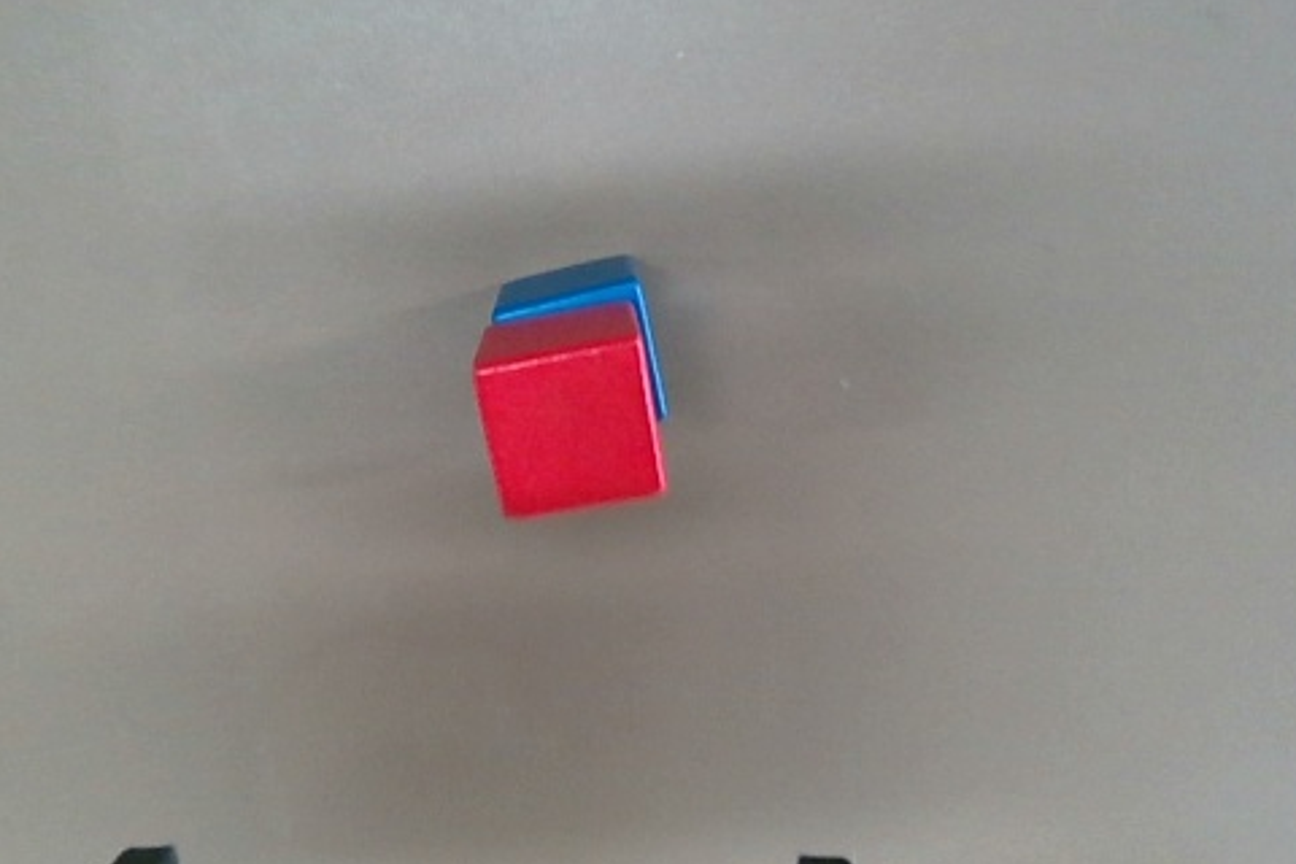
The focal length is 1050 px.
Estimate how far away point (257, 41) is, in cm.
34.9
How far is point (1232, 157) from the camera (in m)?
0.364
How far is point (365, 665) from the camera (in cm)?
44.4
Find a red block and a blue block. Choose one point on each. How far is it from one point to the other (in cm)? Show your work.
Red block: pixel (562, 382), depth ≈ 29.9 cm
Blue block: pixel (598, 282), depth ≈ 34.9 cm
Gap in the image plane ≈ 4.1 cm
Depth gap = 34.9 − 29.9 = 5.0 cm
Distance = √(gap in the image plane² + depth gap²) = √(4.1² + 5.0²) = 6.5 cm
